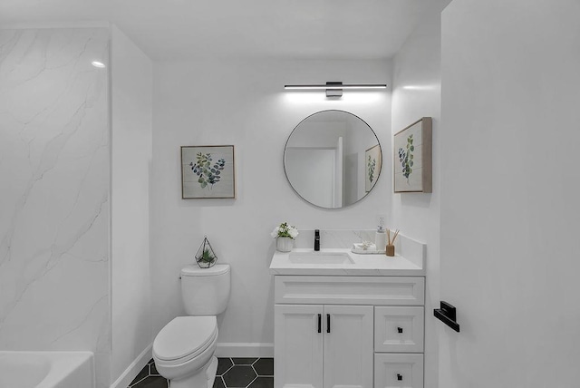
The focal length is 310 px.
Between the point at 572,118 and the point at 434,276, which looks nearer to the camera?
the point at 572,118

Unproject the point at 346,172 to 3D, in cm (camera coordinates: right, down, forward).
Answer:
(47, -18, 258)

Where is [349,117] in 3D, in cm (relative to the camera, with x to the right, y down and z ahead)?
(49, -63, 258)

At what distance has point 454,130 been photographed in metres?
1.04

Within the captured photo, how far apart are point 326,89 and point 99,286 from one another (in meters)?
2.15

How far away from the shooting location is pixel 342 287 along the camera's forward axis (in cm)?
196

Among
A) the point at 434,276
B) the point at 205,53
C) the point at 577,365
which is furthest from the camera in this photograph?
the point at 205,53

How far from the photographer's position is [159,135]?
258 cm

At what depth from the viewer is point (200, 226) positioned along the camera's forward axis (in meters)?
2.59

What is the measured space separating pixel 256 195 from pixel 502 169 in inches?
76.8

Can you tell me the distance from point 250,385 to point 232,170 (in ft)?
5.16

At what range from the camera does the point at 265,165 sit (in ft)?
8.48

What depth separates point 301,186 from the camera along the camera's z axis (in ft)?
8.48

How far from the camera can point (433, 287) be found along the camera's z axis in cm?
180

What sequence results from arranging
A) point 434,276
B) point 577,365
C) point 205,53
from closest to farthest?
point 577,365 < point 434,276 < point 205,53

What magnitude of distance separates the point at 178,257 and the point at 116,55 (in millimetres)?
1538

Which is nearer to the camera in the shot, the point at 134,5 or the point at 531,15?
the point at 531,15

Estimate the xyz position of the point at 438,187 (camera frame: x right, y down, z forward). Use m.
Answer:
(0.83, -0.04, 1.74)

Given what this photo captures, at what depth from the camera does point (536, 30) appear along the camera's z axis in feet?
2.39

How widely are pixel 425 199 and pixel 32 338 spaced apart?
264 cm

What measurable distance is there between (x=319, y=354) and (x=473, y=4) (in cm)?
188

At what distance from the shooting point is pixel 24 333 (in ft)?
6.59
